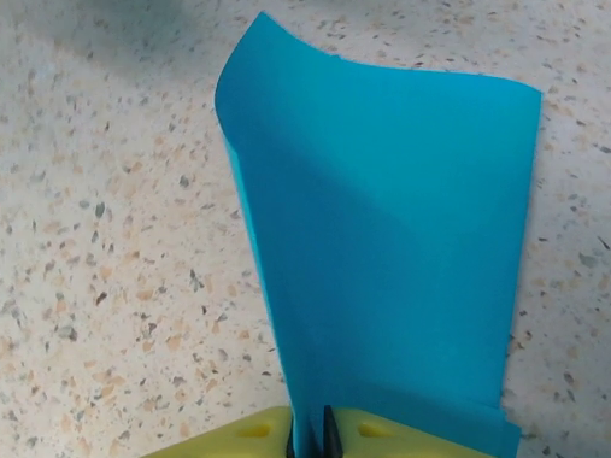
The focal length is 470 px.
1. Which sits in front relative to the camera, pixel (481, 446) or pixel (206, 31)?
pixel (481, 446)
2. Depth to pixel (317, 76), please.
15.9 centimetres
3. Which object has the greater depth, pixel (146, 364) or pixel (366, 39)?
pixel (366, 39)
4. I need the actual distance from pixel (206, 31) to pixel (317, 76), not the on-screen one.
5.3 centimetres
5. Depth comparison between pixel (483, 376) and pixel (306, 217): which is farther?
pixel (306, 217)
6. Work out how far pixel (306, 217) is from pixel (146, 364).
5.6 centimetres
7. From pixel (483, 376), how far is pixel (366, 39)?
12.3 centimetres
